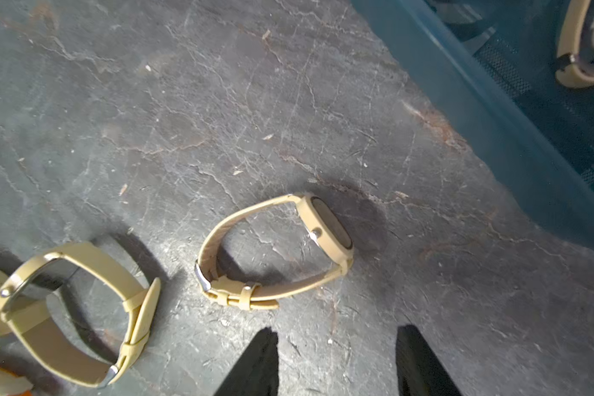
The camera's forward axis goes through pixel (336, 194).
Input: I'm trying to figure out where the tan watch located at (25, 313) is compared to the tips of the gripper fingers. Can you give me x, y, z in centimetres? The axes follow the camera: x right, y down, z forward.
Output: (-15.4, 0.7, 4.7)
